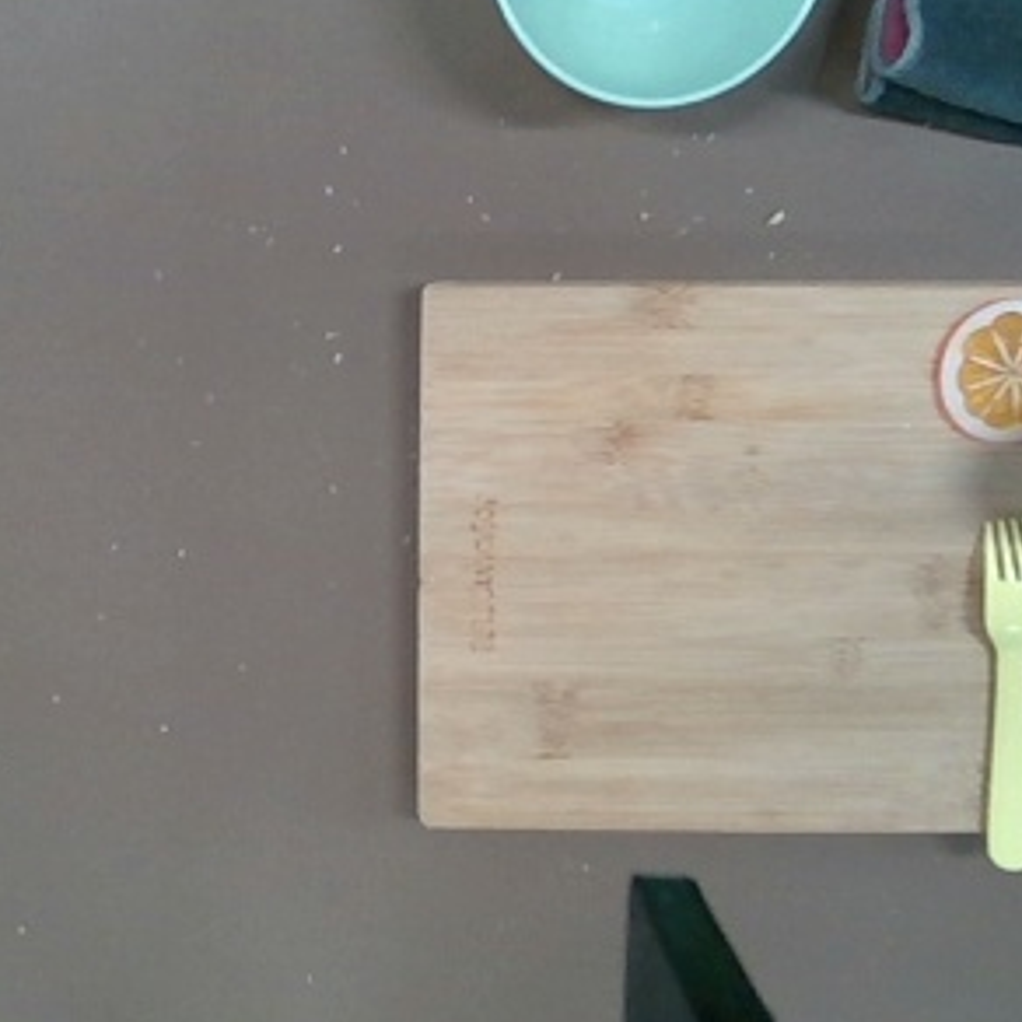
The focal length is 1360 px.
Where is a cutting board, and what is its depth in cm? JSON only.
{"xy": [698, 610], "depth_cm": 56.4}
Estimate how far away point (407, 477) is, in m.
0.571
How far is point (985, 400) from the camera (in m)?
0.534
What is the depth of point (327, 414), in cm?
56.7
